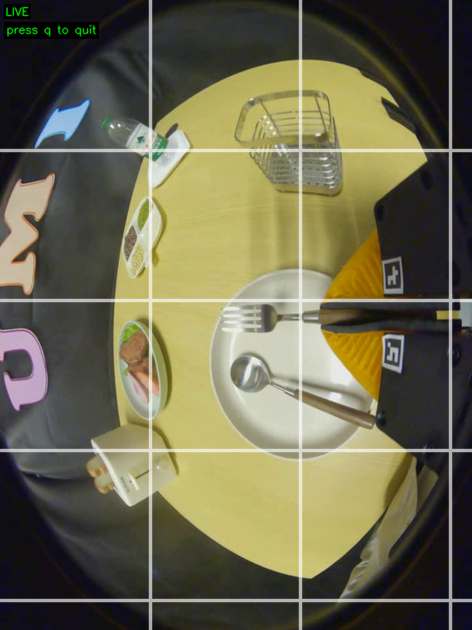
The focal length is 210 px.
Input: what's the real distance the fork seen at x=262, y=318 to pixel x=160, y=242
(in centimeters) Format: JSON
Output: {"result_cm": 33.8}
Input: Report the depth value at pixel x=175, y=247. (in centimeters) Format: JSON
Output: {"result_cm": 36.3}
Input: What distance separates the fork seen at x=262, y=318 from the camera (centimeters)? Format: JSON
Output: {"result_cm": 16.9}
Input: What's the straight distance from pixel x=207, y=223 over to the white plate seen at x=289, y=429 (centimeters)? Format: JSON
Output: {"result_cm": 32.9}
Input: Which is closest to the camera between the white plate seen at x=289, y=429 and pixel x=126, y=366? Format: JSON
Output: {"result": "white plate seen at x=289, y=429"}
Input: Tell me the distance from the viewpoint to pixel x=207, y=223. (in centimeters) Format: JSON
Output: {"result_cm": 32.0}
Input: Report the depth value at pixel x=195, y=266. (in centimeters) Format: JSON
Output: {"result_cm": 33.4}
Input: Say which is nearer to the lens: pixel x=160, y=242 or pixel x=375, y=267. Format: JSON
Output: {"result": "pixel x=375, y=267"}
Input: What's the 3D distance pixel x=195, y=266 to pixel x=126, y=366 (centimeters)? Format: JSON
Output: {"result_cm": 34.1}
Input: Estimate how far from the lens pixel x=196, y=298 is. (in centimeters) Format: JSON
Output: {"result_cm": 33.3}
